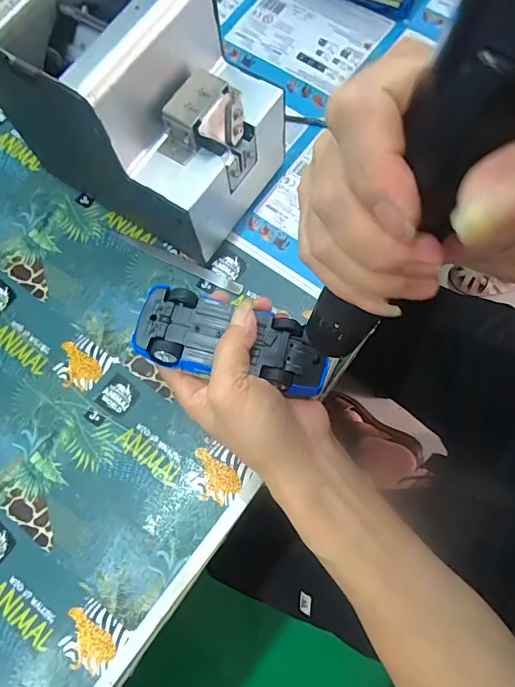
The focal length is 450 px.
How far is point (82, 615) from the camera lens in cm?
30.7

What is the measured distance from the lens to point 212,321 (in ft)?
0.991

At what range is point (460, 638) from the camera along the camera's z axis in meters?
0.275

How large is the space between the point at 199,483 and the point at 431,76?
285 millimetres

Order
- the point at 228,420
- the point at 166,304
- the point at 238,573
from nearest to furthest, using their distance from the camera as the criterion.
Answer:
1. the point at 228,420
2. the point at 166,304
3. the point at 238,573

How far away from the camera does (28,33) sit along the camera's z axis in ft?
0.997

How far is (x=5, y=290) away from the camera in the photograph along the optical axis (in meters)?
0.393

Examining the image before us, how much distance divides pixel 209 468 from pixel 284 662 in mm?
847

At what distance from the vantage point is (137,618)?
0.304 m

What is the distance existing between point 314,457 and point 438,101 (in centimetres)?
20.1

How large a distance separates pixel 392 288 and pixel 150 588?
0.269 metres

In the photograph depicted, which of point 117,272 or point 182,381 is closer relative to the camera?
point 182,381

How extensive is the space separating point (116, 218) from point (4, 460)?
0.224m

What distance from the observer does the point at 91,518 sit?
0.329m

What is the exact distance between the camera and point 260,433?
0.871ft

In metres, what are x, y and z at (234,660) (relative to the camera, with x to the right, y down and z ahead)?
(-0.050, 0.670, 0.905)

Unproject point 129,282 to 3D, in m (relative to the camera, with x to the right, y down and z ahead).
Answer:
(-0.110, -0.051, 0.390)

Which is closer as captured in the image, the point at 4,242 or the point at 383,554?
the point at 383,554

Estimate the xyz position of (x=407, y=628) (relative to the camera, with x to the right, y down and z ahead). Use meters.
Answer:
(0.093, 0.178, 0.270)

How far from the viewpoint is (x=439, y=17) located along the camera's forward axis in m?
0.462

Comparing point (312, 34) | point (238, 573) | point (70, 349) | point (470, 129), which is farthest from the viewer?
point (238, 573)

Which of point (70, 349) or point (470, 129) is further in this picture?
point (70, 349)
